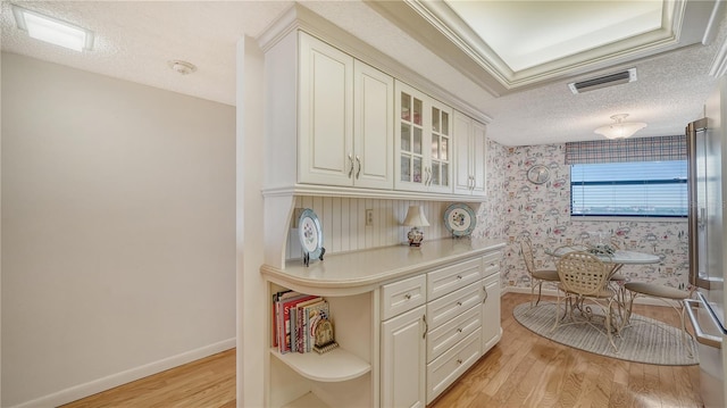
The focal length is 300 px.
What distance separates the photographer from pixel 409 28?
1.65 m

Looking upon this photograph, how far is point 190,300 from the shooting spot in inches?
99.9

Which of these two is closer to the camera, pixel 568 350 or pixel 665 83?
pixel 665 83

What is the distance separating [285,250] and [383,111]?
3.56 ft

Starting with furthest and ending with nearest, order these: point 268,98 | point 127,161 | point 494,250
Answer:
1. point 494,250
2. point 127,161
3. point 268,98

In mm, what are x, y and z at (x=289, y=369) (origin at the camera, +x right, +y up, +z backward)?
(-462, -1030, -1854)

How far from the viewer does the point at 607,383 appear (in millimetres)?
2242

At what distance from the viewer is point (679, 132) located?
379 centimetres

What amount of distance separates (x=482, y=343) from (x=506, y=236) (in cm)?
276

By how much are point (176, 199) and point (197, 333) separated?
3.82 ft

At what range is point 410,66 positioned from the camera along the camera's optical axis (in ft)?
6.77

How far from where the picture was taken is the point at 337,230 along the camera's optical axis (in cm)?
214

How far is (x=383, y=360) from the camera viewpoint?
155cm

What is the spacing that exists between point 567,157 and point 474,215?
252 centimetres

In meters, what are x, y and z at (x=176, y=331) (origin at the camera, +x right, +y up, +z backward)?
(-1.54, -1.05, -2.46)

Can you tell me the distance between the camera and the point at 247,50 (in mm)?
1711

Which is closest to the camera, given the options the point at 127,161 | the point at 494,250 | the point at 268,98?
the point at 268,98

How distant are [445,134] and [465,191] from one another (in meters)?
0.61

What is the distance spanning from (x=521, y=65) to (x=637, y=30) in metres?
0.69

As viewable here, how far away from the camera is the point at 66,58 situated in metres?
1.91

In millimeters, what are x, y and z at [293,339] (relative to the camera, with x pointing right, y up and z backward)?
(-401, -776, -1712)

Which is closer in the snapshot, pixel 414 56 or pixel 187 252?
pixel 414 56

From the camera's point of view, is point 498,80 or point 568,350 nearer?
point 498,80
